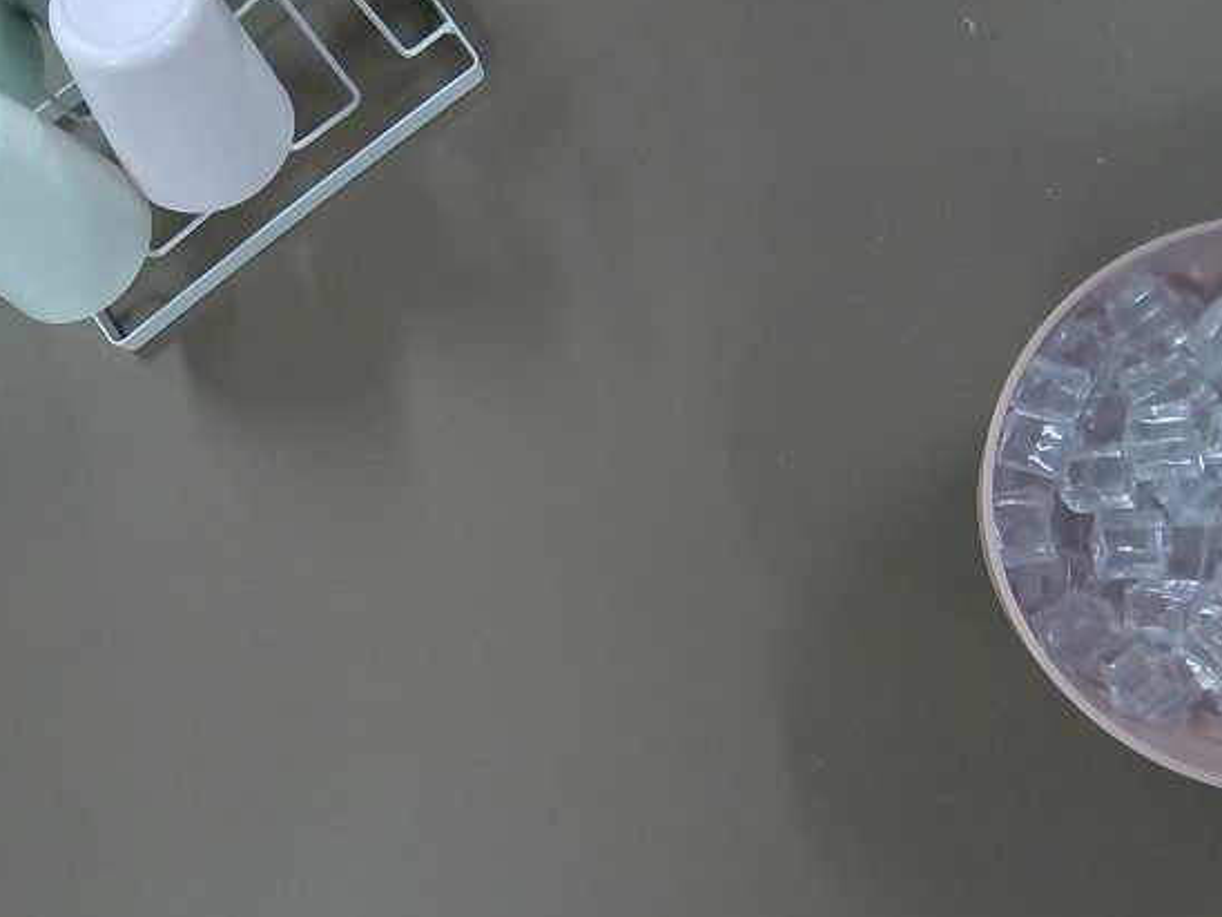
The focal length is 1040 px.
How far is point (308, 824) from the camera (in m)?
0.49
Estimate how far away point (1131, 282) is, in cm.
38.0
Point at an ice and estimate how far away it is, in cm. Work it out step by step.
Position in the image: (1129, 543)
Edge pixels: (1091, 547), (1171, 542)
Size in the image = sqrt((1171 - 1091)**2 + (547 - 542)**2) = 80 px
True size ~ 2.9 cm
Depth = focal length * true size / size in the image = 1040 * 2.9 / 80 = 37.7 cm
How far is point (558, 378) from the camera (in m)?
0.49
